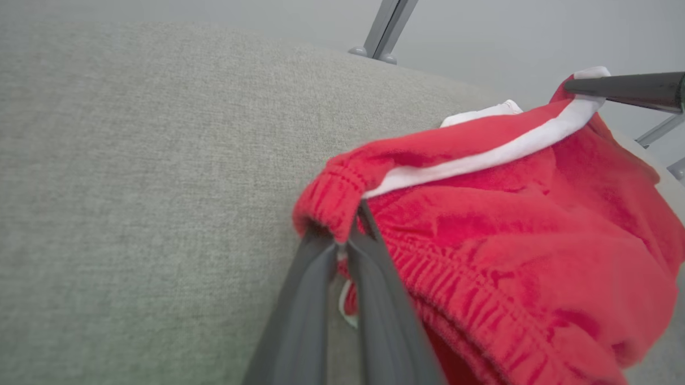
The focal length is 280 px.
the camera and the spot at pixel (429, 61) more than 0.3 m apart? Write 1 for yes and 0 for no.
1
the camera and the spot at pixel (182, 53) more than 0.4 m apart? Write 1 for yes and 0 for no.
0
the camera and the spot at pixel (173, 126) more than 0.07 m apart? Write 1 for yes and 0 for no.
1
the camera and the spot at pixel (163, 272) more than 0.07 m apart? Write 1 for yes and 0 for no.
1
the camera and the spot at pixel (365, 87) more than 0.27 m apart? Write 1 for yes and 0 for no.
0
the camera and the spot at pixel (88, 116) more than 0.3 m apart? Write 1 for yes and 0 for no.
0
